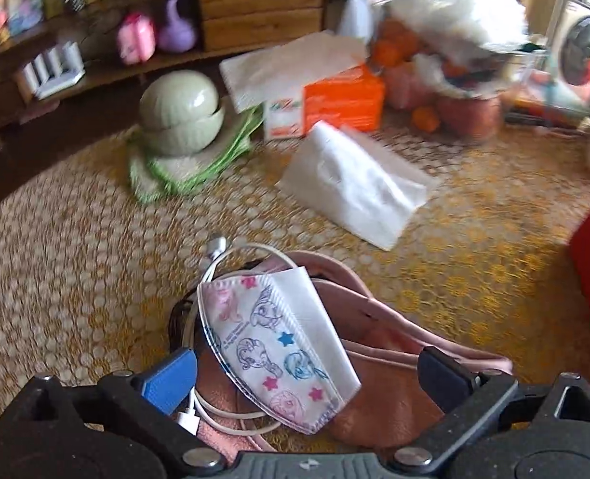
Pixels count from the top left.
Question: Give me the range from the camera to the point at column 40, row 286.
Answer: 0.280 m

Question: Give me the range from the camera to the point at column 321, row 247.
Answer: 0.305 m

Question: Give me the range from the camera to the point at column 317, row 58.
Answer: 0.349 m

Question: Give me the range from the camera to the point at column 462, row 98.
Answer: 0.360 m

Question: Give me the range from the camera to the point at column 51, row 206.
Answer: 0.346 m

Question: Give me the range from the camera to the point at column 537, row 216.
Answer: 0.334 m

